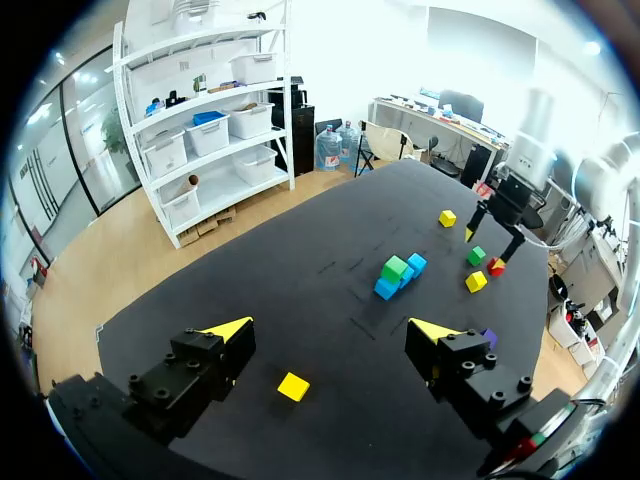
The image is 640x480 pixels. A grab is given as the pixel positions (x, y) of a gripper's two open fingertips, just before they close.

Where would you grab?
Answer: [[377, 269], [403, 288]]

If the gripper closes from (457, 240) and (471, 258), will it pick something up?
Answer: No

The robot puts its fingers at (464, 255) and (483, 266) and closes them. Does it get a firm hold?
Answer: Yes

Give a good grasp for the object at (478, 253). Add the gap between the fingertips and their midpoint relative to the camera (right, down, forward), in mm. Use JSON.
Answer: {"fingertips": [[468, 249], [483, 268]], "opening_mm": 59, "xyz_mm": [339, 33, 404]}

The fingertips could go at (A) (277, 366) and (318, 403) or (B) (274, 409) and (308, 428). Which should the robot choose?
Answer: A

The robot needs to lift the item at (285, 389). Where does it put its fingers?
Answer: [[278, 378], [312, 397]]

